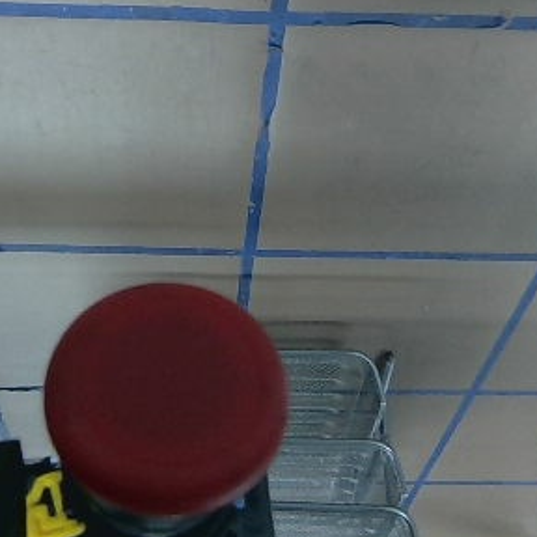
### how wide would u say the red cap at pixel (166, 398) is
about 3.7 centimetres

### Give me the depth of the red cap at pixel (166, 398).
about 13.4 centimetres

